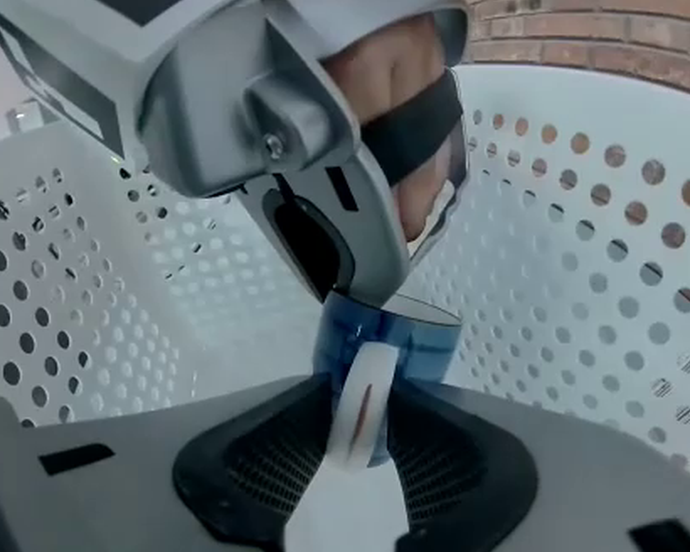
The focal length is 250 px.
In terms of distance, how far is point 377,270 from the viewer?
4.28 inches

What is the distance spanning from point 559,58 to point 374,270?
621 millimetres

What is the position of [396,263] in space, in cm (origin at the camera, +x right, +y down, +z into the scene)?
(2.1, -0.5, 10.3)

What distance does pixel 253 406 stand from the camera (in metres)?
0.064

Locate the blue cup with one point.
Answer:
(413, 344)

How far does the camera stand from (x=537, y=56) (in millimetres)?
343

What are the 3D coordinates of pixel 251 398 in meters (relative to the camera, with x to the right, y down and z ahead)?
(-0.027, 0.036, 0.070)

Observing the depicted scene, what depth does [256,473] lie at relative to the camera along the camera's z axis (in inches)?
2.01

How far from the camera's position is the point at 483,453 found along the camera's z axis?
0.134ft

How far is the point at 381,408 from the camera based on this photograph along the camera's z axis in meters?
0.080

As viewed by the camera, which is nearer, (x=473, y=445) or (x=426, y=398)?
(x=473, y=445)

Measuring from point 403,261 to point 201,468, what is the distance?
0.092m

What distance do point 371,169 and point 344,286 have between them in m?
0.062

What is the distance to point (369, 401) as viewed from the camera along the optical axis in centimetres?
8.2

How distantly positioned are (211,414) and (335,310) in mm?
74

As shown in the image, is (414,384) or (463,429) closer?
(463,429)

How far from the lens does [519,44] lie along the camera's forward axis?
0.369 meters
